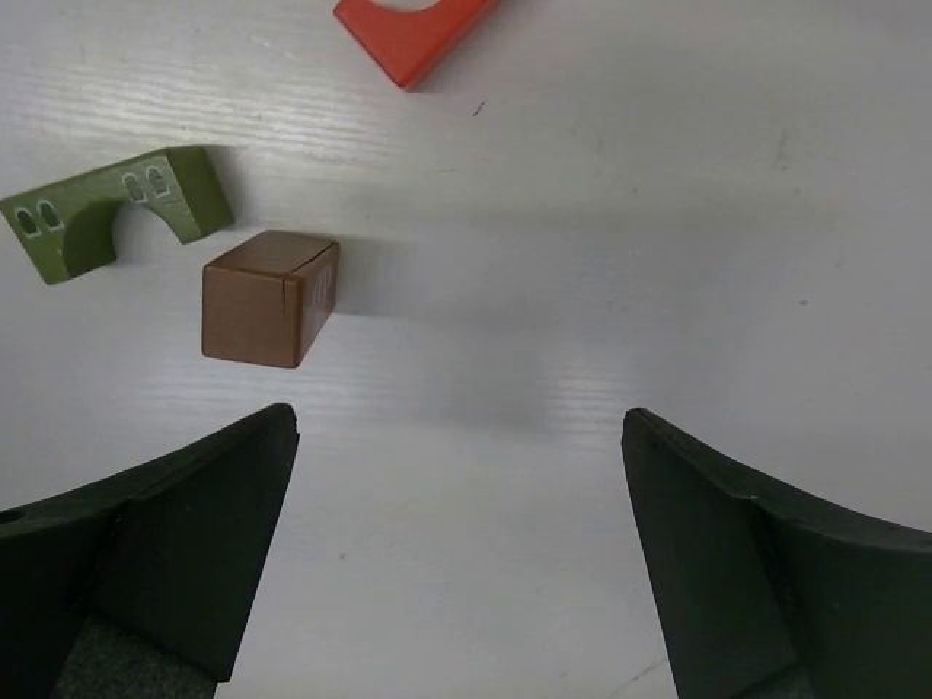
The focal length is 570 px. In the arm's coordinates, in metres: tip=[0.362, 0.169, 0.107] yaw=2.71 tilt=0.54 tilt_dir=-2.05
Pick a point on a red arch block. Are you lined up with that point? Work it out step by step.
Red arch block: at (405, 42)
Spot straight below the gripper: (459, 320)
Offset right in the image ~ -0.016 m
Offset up in the image ~ 0.096 m
Image right, in the arm's axes = (cos(yaw), sin(yaw)) = (cos(2.71), sin(2.71)) = (-0.908, 0.418)
Image up, in the arm's axes = (-sin(yaw), cos(yaw)) = (-0.418, -0.908)
Move = offset right * image right + offset up * image up = -0.016 * (-0.908, 0.418) + 0.096 * (-0.418, -0.908) = (-0.026, -0.094) m
Goal = tip + move = (0.362, 0.169) + (-0.026, -0.094) = (0.336, 0.075) m
Distance to move = sqrt((-0.026)**2 + (-0.094)**2) = 0.098 m
Lined up (within 0.02 m)? 0.098 >= 0.02, so no
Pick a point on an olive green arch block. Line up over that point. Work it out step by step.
Olive green arch block: at (63, 219)
Spot straight below the gripper: (459, 320)
Offset right in the image ~ -0.130 m
Offset up in the image ~ 0.045 m
Image right, in the arm's axes = (cos(yaw), sin(yaw)) = (cos(2.71), sin(2.71)) = (-0.908, 0.418)
Image up, in the arm's axes = (-sin(yaw), cos(yaw)) = (-0.418, -0.908)
Move = offset right * image right + offset up * image up = -0.130 * (-0.908, 0.418) + 0.045 * (-0.418, -0.908) = (0.099, -0.095) m
Goal = tip + move = (0.362, 0.169) + (0.099, -0.095) = (0.461, 0.074) m
Distance to move = sqrt(0.099**2 + (-0.095)**2) = 0.137 m
Already lined up (within 0.02 m)? 0.137 >= 0.02, so no
